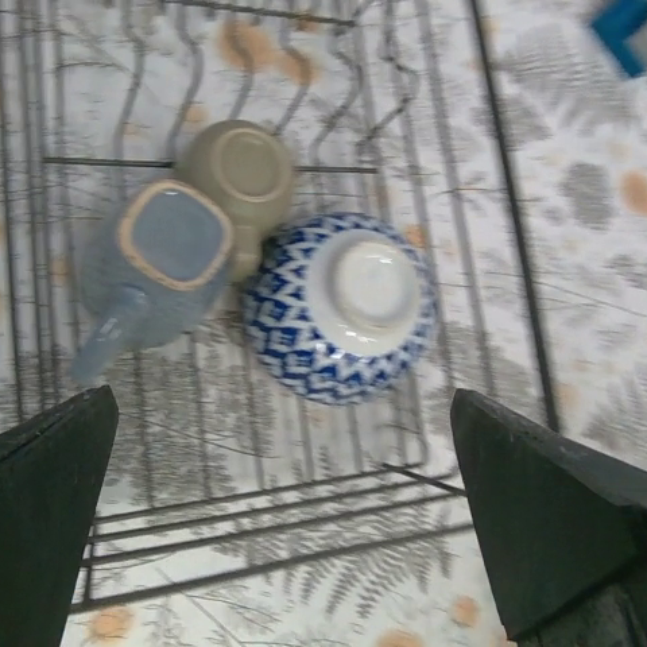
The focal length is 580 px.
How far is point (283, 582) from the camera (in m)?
0.337
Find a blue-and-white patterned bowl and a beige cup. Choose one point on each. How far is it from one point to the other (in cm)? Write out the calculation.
Blue-and-white patterned bowl: pixel (344, 299), depth ≈ 29.5 cm
Beige cup: pixel (243, 166), depth ≈ 29.1 cm
Offset across the image ≈ 8.4 cm
Depth offset = 29.5 - 29.1 = 0.4 cm
Straight-line distance = sqrt(offset across the image^2 + depth offset^2) = sqrt(8.4^2 + 0.4^2) = 8.4 cm
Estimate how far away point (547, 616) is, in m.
0.094
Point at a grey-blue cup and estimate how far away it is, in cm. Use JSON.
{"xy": [169, 243], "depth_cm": 23.1}
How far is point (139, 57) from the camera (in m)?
0.365
